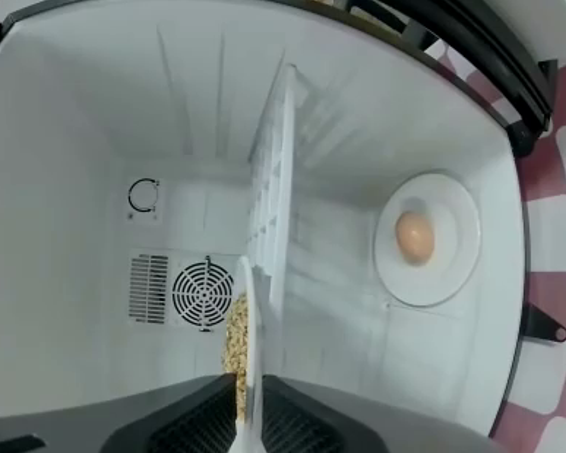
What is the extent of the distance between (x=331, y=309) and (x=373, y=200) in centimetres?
17.2

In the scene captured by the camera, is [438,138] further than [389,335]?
No

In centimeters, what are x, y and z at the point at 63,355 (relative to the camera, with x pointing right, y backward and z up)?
(-20.9, -12.6, -11.4)

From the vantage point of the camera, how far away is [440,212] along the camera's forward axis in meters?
0.236

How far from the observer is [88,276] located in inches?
7.36

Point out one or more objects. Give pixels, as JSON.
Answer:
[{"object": "grain plate", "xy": [240, 330]}]

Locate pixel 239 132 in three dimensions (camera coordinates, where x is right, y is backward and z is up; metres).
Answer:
(-0.043, -0.224, 0.098)

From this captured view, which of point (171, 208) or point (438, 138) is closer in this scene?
point (438, 138)

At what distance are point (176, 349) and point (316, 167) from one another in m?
0.293

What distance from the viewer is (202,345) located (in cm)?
24.0

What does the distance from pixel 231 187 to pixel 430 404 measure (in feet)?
1.181

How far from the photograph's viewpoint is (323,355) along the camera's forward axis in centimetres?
28.7

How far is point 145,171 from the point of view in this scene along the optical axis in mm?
258

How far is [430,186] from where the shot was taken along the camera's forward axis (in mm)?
249

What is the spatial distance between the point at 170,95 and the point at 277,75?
8.9cm

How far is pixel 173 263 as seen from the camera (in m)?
0.250

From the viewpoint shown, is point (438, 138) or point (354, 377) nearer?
point (438, 138)

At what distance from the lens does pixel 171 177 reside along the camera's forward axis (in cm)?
27.0
